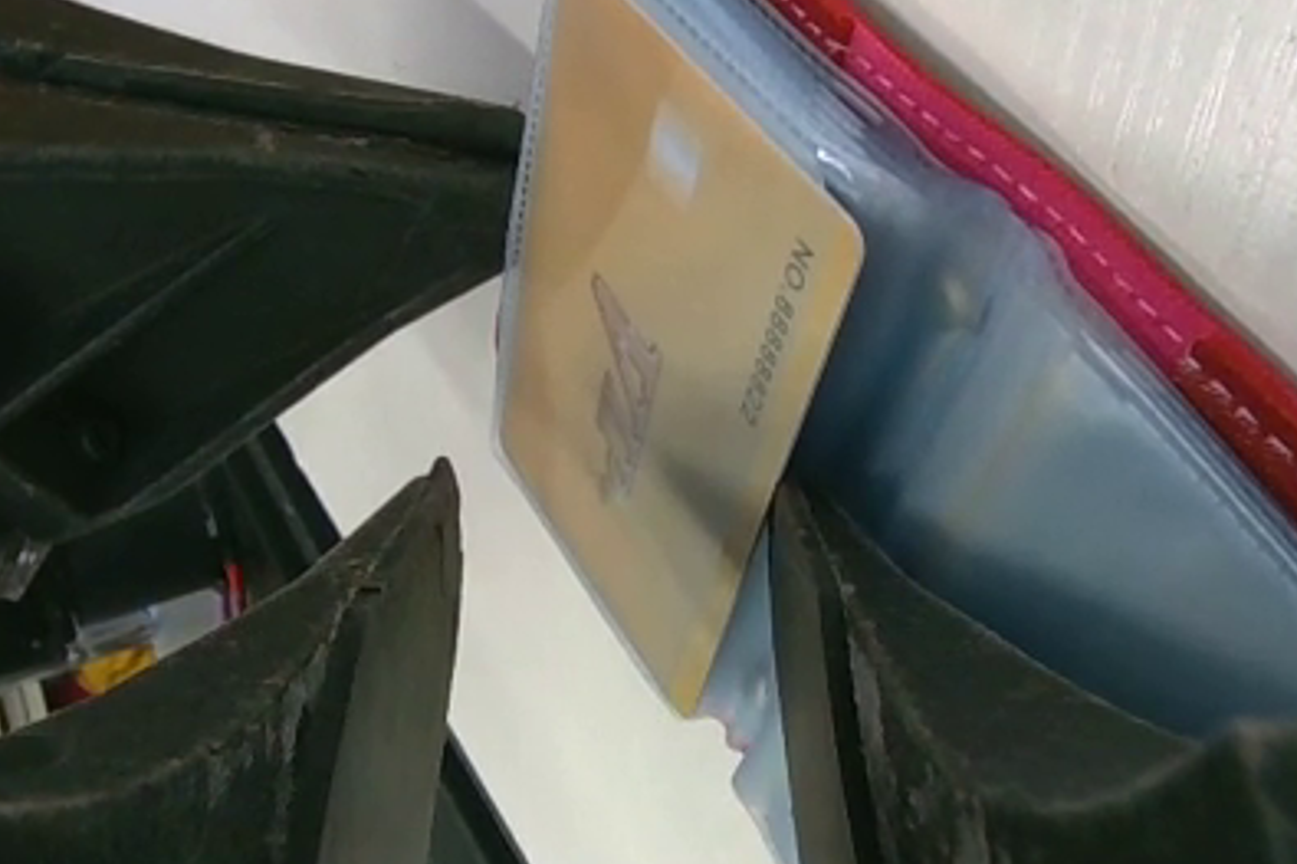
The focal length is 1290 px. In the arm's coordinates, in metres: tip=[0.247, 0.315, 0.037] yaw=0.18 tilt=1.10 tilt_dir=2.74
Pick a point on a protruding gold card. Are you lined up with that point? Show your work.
Protruding gold card: pixel (658, 346)
Going straight down, the gripper lands at: (682, 485)
Error right in the image ≈ -0.003 m
Error up in the image ≈ 0.017 m
Image right, in the arm's axes = (cos(yaw), sin(yaw)) = (cos(0.18), sin(0.18)) = (0.984, 0.179)
Image up, in the arm's axes = (-sin(yaw), cos(yaw)) = (-0.179, 0.984)
Move = error right * image right + error up * image up = -0.003 * (0.984, 0.179) + 0.017 * (-0.179, 0.984) = (-0.006, 0.016) m
Target = tip + move = (0.247, 0.315) + (-0.006, 0.016) = (0.241, 0.331) m
Distance to move = sqrt((-0.006)^2 + 0.016^2) = 0.017 m
Lined up (within 0.02 m)? 0.017 < 0.02, so yes
